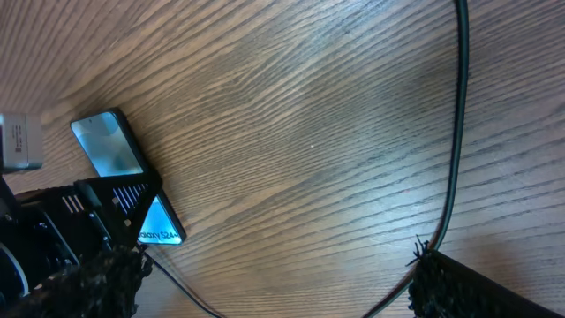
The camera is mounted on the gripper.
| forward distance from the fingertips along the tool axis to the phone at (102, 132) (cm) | 19 |
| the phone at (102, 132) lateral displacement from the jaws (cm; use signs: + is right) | -17 |
